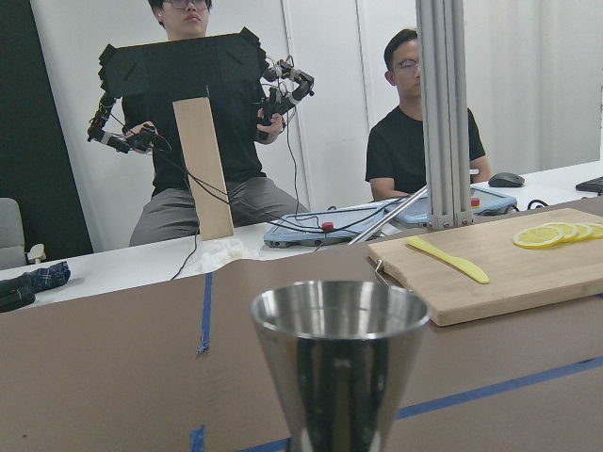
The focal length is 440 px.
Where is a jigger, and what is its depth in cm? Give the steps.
Location: (339, 363)
Opposite edges: (268, 366), (412, 366)
Apparent span = 412 - 268 = 144 px
Physical span ~ 5.0 cm
Depth = focal length * physical span / apparent span = 440 * 5.0 / 144 = 15.3 cm
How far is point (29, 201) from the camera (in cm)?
218.0
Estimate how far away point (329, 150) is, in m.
2.624
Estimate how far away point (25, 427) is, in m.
0.367
